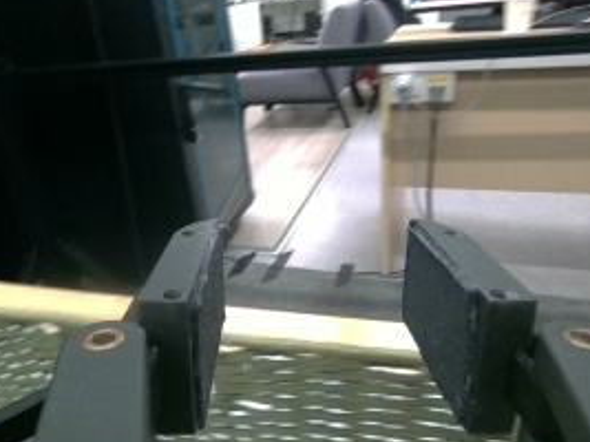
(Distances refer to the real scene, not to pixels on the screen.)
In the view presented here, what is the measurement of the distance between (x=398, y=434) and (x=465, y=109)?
4.073 feet

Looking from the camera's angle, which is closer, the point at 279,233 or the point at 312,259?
the point at 312,259

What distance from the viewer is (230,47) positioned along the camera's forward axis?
6.245 feet

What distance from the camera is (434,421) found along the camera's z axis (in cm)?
21.9

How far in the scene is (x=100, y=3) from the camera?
1.169 metres

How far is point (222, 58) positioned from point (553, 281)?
1227 millimetres

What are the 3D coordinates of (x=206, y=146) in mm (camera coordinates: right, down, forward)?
(-311, -258, 1682)

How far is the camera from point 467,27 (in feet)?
4.928

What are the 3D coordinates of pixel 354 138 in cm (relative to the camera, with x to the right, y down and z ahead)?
(36.6, -51.1, 300.6)

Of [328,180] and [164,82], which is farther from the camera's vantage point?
[328,180]

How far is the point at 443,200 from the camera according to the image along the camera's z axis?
214.5 centimetres

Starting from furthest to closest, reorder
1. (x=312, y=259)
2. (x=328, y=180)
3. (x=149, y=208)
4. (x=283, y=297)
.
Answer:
(x=328, y=180), (x=312, y=259), (x=283, y=297), (x=149, y=208)

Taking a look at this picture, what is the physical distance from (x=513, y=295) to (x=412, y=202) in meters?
1.654

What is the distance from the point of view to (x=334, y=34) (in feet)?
10.445

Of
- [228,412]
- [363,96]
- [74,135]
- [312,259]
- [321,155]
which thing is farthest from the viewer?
[363,96]

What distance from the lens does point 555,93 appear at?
125.7cm

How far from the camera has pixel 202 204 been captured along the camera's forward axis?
1.644 m

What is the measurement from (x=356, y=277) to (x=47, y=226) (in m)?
1.016

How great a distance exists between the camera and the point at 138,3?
125.6cm

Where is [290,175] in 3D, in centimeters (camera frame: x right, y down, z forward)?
(-2.6, -24.1, 258.2)

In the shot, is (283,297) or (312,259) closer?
(283,297)

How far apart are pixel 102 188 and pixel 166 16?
0.524 m

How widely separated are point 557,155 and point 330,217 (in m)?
0.957
